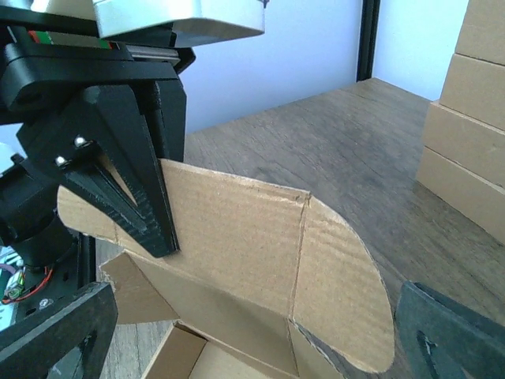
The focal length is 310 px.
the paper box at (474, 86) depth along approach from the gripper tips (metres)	0.284
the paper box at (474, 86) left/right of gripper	right
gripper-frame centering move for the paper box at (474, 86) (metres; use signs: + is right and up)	(0.241, 0.032)
